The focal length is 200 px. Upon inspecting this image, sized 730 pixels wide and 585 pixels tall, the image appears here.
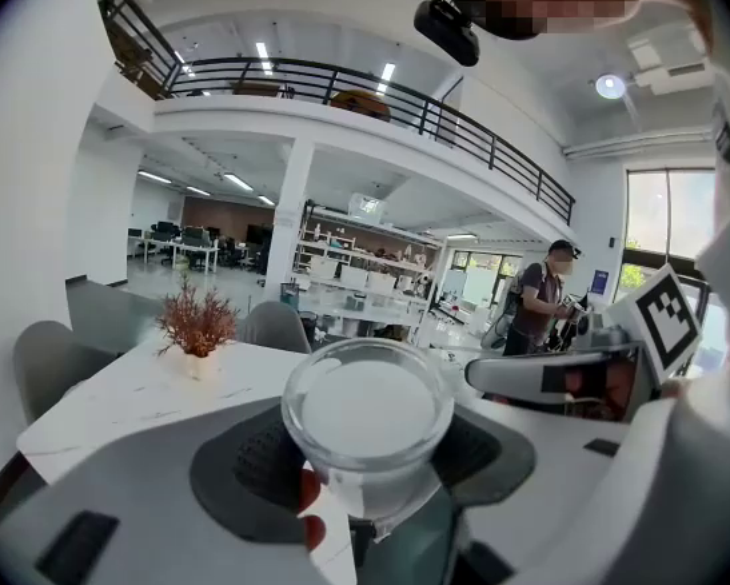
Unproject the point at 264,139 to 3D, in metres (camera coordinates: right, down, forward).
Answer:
(-1.251, -1.924, 2.018)

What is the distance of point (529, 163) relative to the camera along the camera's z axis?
2655 mm

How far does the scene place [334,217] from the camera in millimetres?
2397

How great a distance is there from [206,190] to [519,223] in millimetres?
7977

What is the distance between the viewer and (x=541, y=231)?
2.79 metres

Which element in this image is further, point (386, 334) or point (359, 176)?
point (359, 176)

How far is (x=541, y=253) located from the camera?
12.339 ft

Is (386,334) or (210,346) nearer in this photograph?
(210,346)

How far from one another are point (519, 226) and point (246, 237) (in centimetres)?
709.4

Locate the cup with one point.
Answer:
(366, 413)

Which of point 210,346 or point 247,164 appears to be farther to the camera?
point 247,164

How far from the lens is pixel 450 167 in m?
2.30

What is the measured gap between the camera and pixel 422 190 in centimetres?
329.6

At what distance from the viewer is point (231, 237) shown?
5.70 metres

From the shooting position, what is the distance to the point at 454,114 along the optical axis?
2.29 metres

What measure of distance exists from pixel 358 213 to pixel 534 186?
3321 mm

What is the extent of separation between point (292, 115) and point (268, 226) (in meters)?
4.53

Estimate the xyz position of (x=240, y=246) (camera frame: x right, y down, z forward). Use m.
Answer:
(-3.964, -1.479, 5.769)
